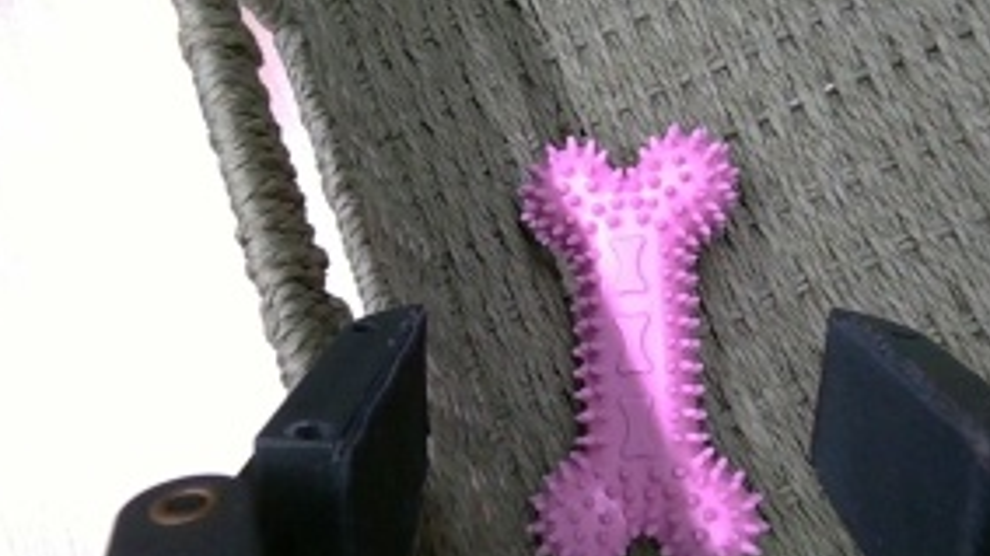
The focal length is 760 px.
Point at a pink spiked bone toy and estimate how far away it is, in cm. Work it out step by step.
Pixel: (645, 484)
Opposite edges: (617, 171), (649, 536)
Span in pixels = sqrt((649 - 617)^2 + (536 - 171)^2) = 366 px
Actual span ≈ 9.3 cm
Depth = focal length * actual span / span in pixels = 760 * 9.3 / 366 = 19.3 cm
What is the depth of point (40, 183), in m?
0.272
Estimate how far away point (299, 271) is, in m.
0.118
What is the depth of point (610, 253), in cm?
19.8
